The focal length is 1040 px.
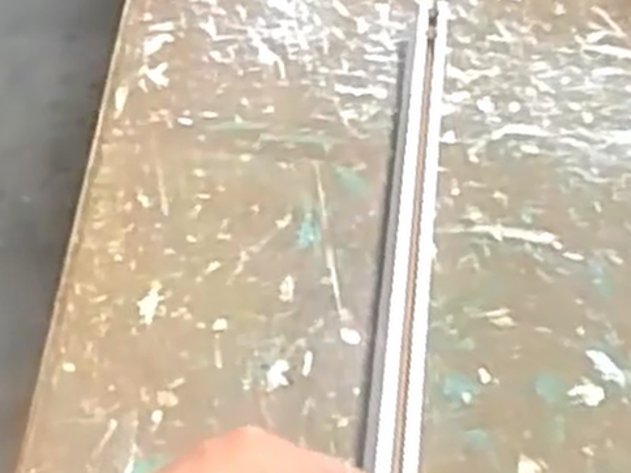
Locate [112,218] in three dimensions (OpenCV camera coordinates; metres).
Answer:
(-0.100, -0.009, 0.508)

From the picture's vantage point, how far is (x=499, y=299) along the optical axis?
1.671 feet

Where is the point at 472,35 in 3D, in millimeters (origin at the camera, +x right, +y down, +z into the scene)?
(96, -123, 642)

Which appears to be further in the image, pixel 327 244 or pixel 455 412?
pixel 327 244

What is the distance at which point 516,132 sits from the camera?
59.1 centimetres

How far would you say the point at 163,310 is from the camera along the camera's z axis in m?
0.478

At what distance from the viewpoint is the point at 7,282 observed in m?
1.652

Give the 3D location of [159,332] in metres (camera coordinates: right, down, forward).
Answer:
(-0.071, 0.044, 0.469)

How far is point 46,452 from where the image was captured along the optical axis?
16.62 inches

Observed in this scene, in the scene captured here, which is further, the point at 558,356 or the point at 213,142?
the point at 213,142

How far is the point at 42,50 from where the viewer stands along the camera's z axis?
2017 millimetres

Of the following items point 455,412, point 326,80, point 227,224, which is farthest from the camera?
point 326,80

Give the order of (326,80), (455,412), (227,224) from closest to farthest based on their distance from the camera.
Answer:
1. (455,412)
2. (227,224)
3. (326,80)

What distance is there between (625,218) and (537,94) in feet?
0.321

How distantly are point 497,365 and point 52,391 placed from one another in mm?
201

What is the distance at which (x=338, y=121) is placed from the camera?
1.893 ft

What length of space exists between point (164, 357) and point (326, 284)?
0.290 feet

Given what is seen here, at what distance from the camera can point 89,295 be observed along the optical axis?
47.7cm

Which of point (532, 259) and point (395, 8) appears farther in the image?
point (395, 8)

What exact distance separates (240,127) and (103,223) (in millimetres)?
101

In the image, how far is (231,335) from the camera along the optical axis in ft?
1.554

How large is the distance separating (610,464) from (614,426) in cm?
2.1

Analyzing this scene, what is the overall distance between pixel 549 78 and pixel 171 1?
0.760 ft
